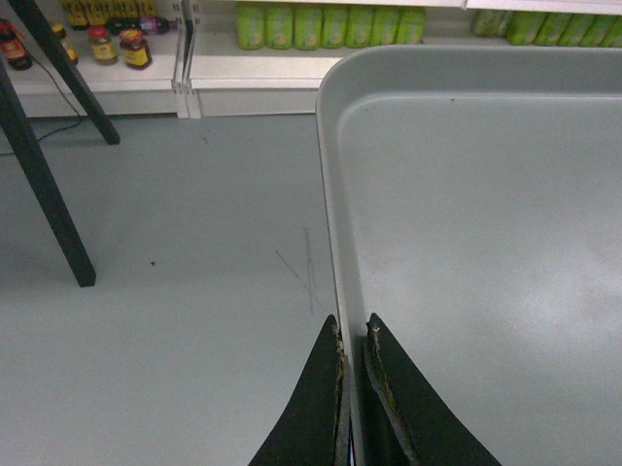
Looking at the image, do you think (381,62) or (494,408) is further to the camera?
(381,62)

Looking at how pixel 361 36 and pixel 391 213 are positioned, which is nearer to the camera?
pixel 391 213

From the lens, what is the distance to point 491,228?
0.124 metres

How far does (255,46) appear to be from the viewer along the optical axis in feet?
4.700

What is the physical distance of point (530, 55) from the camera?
15.7 centimetres

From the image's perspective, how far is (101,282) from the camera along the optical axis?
3.415ft

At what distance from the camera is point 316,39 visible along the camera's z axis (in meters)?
1.441

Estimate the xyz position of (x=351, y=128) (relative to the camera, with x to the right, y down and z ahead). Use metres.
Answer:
(0.012, -0.042, 0.144)

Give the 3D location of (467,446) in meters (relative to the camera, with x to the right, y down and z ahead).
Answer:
(0.024, 0.033, 0.062)

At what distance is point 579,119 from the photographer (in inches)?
6.11

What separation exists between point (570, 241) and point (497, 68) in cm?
7.5

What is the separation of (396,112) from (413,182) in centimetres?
3.5

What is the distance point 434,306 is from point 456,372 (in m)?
0.018

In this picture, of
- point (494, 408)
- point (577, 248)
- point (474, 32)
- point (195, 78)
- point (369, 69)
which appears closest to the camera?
point (494, 408)

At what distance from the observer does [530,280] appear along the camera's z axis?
115mm

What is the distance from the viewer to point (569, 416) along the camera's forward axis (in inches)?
3.78

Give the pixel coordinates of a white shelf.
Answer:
(261, 69)

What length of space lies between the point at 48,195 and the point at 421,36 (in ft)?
4.474
